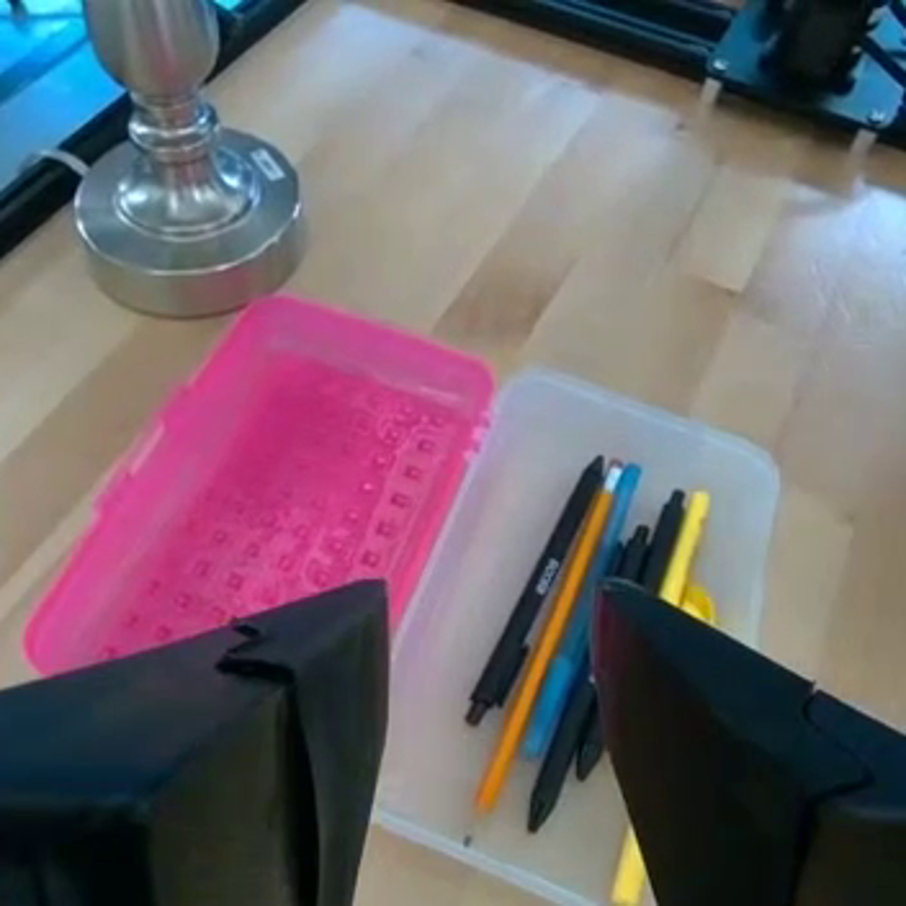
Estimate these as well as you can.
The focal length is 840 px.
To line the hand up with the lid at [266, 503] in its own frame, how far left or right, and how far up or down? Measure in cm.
left by 6.9 centimetres; down by 9.4 centimetres
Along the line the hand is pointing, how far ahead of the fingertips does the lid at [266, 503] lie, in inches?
around 10.7 inches
